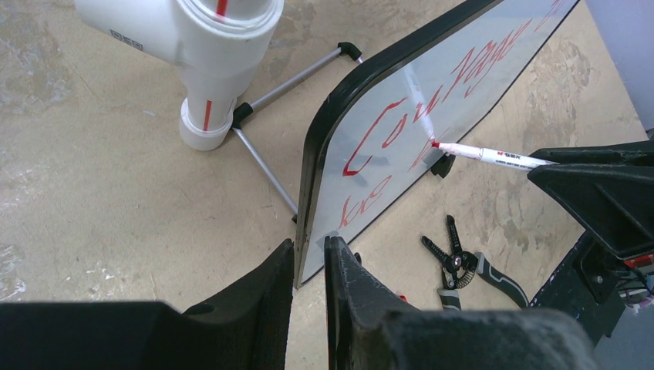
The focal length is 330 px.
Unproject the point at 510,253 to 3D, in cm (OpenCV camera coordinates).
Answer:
(21.4, 7.8, 39.4)

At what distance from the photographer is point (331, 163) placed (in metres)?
0.10

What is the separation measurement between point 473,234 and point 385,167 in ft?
0.82

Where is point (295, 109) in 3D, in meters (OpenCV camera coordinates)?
(-0.033, -0.072, 0.304)

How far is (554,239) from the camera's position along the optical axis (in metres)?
0.43

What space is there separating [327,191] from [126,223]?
0.613 ft

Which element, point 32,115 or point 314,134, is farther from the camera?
point 32,115

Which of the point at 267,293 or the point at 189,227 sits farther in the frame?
the point at 189,227

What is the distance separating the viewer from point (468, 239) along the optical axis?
368 mm

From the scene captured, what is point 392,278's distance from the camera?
32.0cm

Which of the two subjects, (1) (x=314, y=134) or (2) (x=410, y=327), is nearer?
(2) (x=410, y=327)

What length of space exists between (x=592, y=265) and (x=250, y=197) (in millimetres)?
459

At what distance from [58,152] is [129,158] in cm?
4.2

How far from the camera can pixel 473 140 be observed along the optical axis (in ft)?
1.29

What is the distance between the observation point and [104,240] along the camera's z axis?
0.23m

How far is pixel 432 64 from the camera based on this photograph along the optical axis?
11.0 cm

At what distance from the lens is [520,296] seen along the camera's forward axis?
1.246ft

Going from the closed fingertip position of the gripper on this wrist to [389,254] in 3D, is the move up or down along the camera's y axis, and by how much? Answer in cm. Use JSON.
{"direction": "down", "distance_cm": 4.1}

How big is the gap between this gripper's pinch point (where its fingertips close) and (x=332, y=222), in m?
0.02

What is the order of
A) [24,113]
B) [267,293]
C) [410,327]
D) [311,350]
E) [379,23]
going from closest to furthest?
1. [410,327]
2. [267,293]
3. [24,113]
4. [311,350]
5. [379,23]

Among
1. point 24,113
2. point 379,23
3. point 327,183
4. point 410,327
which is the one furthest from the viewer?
point 379,23

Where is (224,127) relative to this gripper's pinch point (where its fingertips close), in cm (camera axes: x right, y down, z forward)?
(-6.9, -6.7, 8.7)

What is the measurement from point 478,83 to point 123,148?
0.811 feet

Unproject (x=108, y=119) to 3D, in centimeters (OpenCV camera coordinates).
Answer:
(-16.4, -5.0, 24.0)

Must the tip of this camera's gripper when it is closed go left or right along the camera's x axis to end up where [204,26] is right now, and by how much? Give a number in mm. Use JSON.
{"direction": "left", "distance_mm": 30}

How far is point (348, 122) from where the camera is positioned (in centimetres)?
9.2

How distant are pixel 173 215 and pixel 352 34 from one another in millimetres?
246
